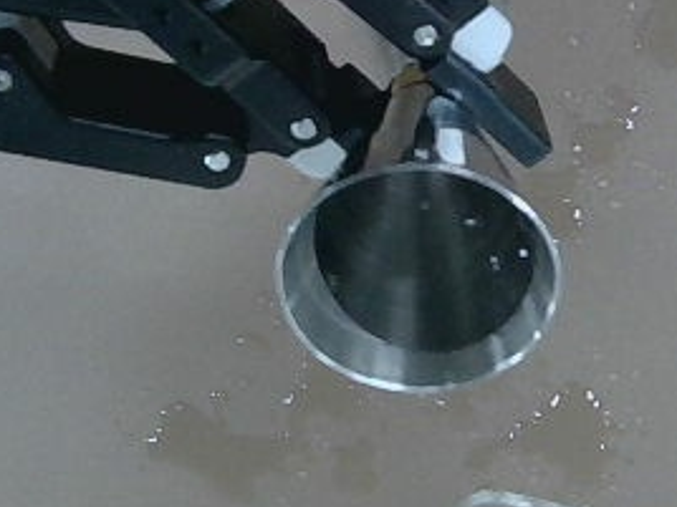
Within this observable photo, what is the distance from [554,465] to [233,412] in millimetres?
123

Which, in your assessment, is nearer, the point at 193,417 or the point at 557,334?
the point at 557,334

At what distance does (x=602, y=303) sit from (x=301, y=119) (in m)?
0.203

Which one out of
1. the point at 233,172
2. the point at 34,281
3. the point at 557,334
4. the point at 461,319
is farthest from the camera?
the point at 34,281

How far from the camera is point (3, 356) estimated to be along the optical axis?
1.535 ft

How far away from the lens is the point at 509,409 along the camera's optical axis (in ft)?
1.420

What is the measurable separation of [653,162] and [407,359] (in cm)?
19.8

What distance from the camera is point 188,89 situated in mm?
250

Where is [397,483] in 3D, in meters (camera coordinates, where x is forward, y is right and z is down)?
(0.454, 0.023, 0.087)

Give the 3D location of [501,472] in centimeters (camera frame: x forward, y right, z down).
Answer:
(44.4, 6.1, 8.2)

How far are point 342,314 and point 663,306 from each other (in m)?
0.218

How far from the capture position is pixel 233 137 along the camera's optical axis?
0.242 m

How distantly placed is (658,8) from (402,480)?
0.664 ft

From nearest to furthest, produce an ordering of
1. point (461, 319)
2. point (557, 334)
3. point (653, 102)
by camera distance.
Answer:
point (461, 319) < point (653, 102) < point (557, 334)

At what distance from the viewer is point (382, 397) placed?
0.442m

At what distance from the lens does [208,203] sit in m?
0.425

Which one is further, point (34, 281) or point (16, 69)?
point (34, 281)

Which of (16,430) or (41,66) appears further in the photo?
(16,430)

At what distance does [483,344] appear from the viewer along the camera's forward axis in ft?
0.703

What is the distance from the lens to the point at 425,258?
0.212 meters

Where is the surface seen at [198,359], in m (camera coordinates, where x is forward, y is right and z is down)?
(0.451, -0.052, 0.039)

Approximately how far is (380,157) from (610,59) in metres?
0.202

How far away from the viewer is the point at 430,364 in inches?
8.56
